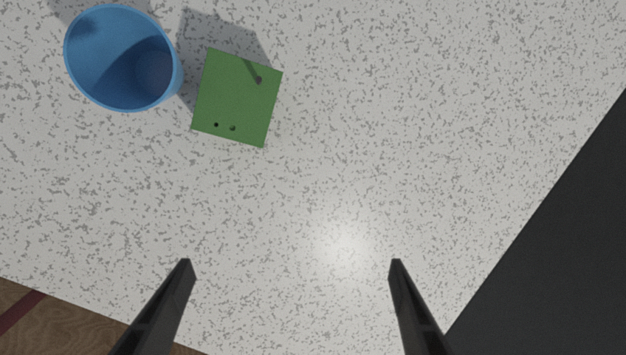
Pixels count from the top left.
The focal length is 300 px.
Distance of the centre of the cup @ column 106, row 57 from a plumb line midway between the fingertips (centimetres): 15cm
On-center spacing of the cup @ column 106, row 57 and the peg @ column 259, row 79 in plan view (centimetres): 10cm
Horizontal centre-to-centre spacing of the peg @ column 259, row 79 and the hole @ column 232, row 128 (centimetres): 5cm
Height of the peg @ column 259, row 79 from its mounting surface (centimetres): 3cm
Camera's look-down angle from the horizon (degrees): 73 deg
